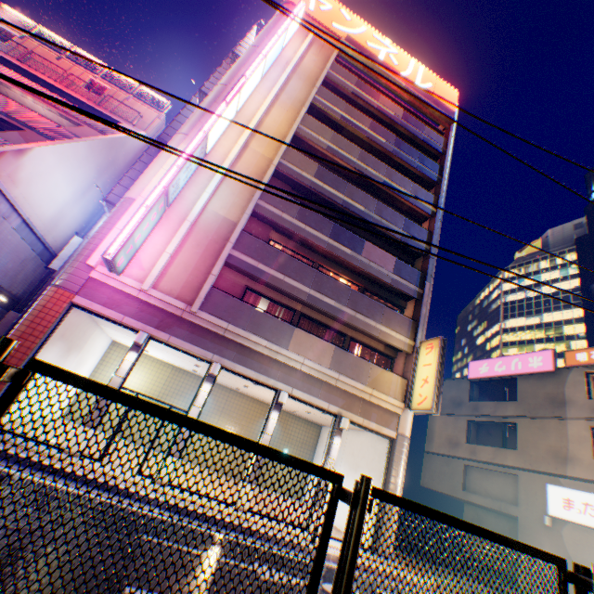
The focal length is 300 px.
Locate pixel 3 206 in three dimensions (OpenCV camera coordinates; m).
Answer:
(-11.71, -3.61, 11.84)

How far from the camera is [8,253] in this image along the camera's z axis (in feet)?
43.6

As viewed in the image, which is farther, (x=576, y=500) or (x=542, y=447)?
(x=542, y=447)

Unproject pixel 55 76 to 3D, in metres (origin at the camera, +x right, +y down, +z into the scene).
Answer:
(-16.03, -14.61, 19.69)

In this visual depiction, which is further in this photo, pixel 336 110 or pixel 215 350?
pixel 336 110

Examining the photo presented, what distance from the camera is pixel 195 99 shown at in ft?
57.1

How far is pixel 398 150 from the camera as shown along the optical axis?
19.9m

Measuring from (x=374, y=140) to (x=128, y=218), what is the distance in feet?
51.1

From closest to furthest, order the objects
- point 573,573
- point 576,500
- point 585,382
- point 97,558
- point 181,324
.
1. point 573,573
2. point 97,558
3. point 181,324
4. point 576,500
5. point 585,382

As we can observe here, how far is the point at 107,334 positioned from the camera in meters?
15.7

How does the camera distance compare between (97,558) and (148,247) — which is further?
(148,247)

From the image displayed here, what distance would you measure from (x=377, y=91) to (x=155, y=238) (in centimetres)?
2073

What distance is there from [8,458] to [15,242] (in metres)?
16.5

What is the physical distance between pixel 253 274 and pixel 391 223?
912 cm

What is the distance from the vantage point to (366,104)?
67.1 ft

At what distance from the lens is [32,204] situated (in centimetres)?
1322

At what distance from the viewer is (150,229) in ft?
38.4

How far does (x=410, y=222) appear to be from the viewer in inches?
707

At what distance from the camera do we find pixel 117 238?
32.9ft

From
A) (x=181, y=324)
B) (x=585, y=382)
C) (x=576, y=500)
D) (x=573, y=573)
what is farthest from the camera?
(x=585, y=382)

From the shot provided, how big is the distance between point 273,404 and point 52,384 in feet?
30.0

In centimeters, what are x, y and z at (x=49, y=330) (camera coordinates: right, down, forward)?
(-833, 114, 1000)

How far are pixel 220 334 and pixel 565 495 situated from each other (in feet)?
61.8
